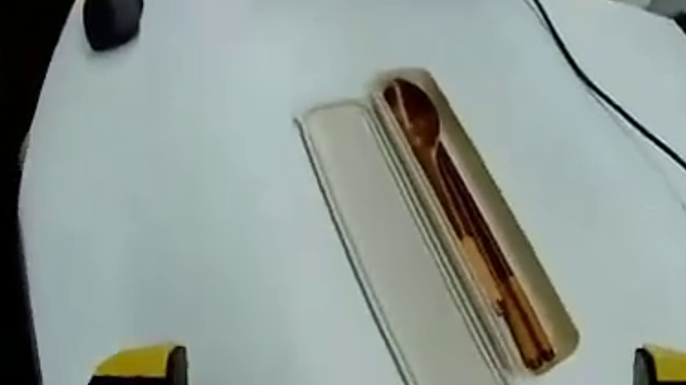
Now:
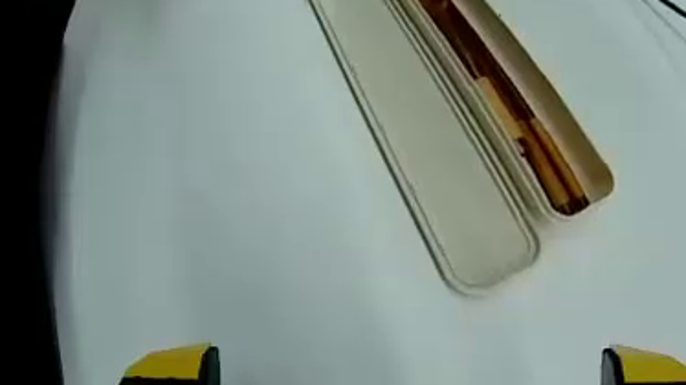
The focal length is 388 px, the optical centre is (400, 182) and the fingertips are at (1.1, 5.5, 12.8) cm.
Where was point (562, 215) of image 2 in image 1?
[532, 372]
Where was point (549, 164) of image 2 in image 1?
[522, 320]
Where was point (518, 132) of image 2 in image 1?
[497, 294]
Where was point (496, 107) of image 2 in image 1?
[478, 269]
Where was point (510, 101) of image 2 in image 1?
[492, 261]
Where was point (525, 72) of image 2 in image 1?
[508, 229]
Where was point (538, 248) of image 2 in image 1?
out of view
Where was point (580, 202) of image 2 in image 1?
[548, 355]
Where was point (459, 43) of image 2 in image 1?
[447, 197]
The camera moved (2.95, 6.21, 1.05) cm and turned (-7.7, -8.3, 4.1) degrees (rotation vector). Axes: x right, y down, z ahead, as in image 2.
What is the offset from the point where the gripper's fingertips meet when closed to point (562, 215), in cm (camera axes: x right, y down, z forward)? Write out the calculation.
Same point in image 1: (532, 372)
Lens distortion: too large to triangulate
Depth ≈ 18.6 cm
Right of the camera ≈ 8.3 cm
Down from the camera ≈ 1.7 cm
From the fingertips = (right, down, depth) - fingertips = (8.3, 1.7, 18.6) - (1.1, 5.5, 12.8) = (7.2, -3.8, 5.8) cm
Would closing now pinch that exact spot? no
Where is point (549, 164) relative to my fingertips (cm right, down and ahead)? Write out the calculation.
Same point in image 1: (522, 320)
Lens distortion: too large to triangulate
Depth ≈ 20.9 cm
Right of the camera ≈ 8.4 cm
Down from the camera ≈ -1.1 cm
From the fingertips = (right, down, depth) - fingertips = (8.4, -1.1, 20.9) - (1.1, 5.5, 12.8) = (7.3, -6.6, 8.1) cm
Would closing now pinch that exact spot? no
